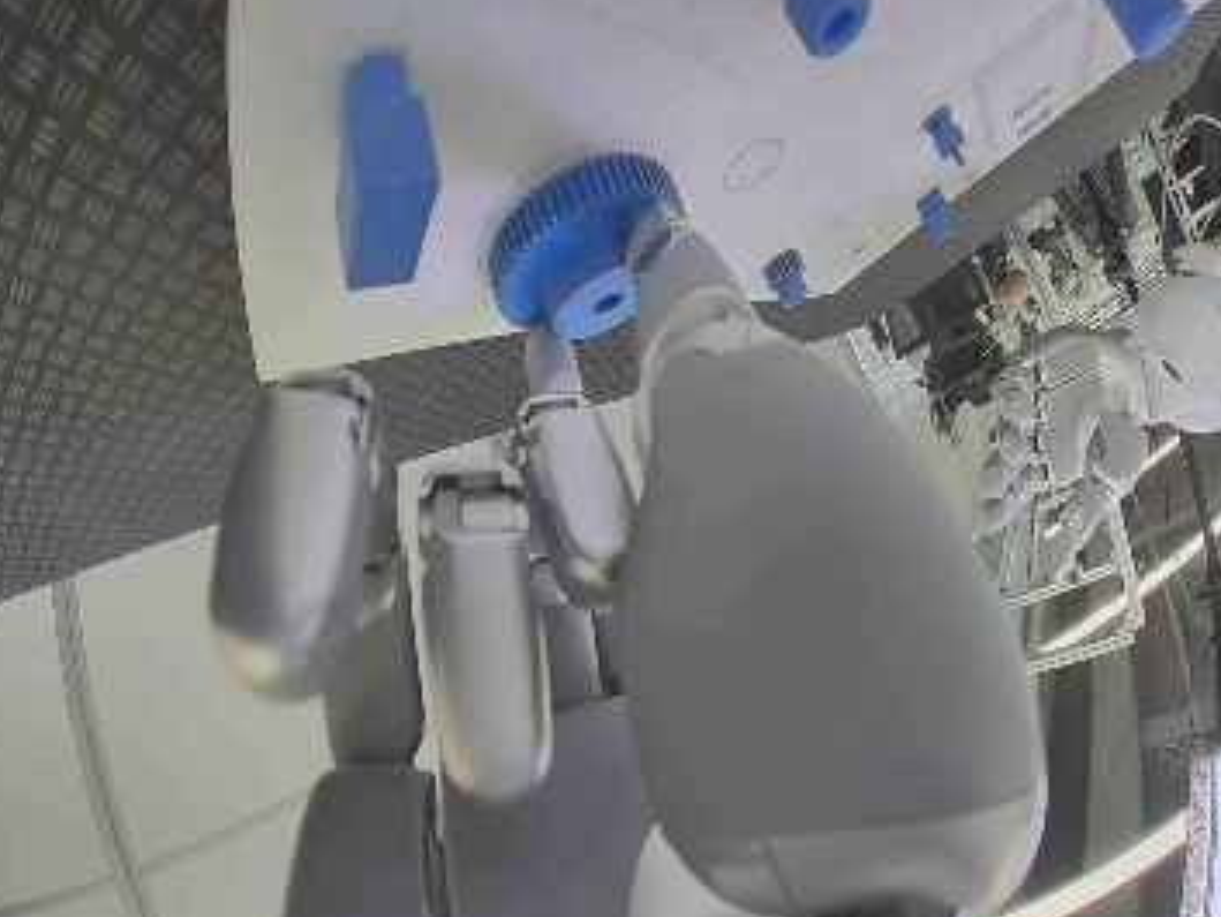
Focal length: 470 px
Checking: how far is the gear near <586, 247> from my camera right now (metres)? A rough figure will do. Somewhere near 0.12 m.
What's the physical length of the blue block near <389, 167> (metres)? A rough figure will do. Approximately 0.03 m.
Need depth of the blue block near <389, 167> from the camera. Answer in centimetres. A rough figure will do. It's about 6 cm away.
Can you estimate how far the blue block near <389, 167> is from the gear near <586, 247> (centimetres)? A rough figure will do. Just about 7 cm.
